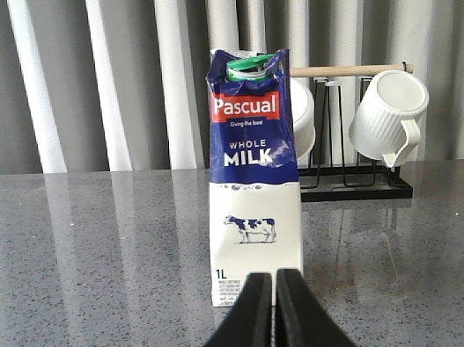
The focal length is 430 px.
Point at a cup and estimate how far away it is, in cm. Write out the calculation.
Location: (384, 131)
Endpoints: (372, 158), (412, 75)
Apparent size = sqrt((412 - 372)^2 + (158 - 75)^2) = 92 px
Actual size: about 11.7 cm
Distance from the camera = focal length * actual size / apparent size = 430 * 11.7 / 92 = 54.7 cm
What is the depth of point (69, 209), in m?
0.60
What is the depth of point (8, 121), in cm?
77.6
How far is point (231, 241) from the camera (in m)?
0.32
